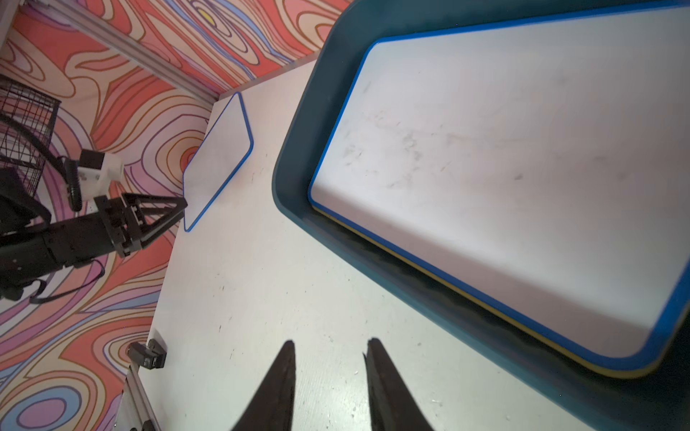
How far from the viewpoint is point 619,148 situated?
147 mm

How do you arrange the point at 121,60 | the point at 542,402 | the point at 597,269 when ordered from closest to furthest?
the point at 597,269
the point at 542,402
the point at 121,60

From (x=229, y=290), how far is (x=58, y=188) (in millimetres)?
460

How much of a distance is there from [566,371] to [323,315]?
0.727 feet

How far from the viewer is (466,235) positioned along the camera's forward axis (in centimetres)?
19.1

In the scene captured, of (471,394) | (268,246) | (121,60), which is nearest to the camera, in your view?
(471,394)

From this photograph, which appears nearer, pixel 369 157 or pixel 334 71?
pixel 369 157

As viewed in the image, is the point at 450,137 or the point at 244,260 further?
the point at 244,260

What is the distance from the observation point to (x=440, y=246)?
7.95 inches

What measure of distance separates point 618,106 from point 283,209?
26.8 centimetres

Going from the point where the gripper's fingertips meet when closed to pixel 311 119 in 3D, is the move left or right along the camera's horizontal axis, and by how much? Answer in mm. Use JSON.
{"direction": "left", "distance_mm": 29}

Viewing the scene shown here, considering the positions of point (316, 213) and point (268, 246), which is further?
point (268, 246)

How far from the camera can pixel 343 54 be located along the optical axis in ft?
0.98

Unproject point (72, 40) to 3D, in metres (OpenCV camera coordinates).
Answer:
(-0.566, -0.355, 0.523)

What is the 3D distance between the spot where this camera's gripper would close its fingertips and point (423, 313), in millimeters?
84

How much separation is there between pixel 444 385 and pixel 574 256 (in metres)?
0.14

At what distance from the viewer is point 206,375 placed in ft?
1.39

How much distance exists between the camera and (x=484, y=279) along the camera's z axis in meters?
0.18

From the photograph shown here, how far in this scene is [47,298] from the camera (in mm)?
533

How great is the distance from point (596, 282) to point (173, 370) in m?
0.66

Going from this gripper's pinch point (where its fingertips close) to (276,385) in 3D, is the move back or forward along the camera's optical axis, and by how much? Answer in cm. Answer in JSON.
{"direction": "back", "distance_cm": 2.5}

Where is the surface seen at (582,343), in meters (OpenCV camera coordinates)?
(0.146, 0.070, 0.142)

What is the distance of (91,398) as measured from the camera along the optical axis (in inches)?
23.69

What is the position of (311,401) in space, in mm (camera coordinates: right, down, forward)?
(-26, 204, 284)

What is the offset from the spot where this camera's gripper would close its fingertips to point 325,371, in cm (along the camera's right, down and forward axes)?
(-1.0, 11.9, 18.6)

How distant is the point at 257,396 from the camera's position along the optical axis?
0.219 feet

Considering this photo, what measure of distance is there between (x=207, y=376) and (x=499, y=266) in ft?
1.56
